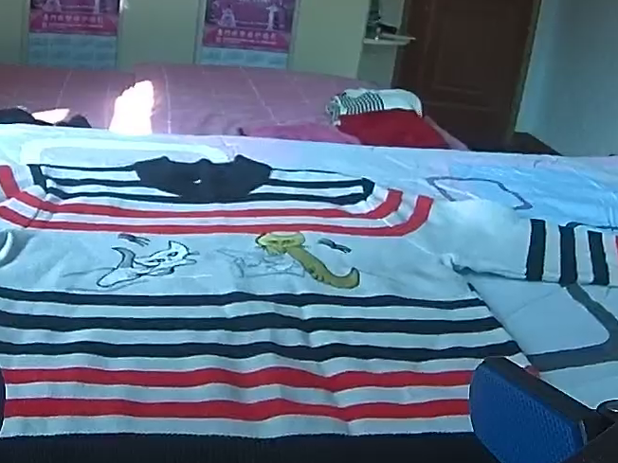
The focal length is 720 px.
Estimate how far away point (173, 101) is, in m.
1.997
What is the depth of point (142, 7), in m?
2.903
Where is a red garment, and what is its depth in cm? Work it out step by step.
Position in the image: (390, 124)
Opposite edges: (338, 125), (437, 129)
Apparent size = sqrt((437 - 338)**2 + (129 - 125)**2) = 99 px
Physical size ~ 26.9 cm
Distance from the camera = focal length * physical size / apparent size = 720 * 26.9 / 99 = 195.6 cm
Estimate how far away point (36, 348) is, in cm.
47.7
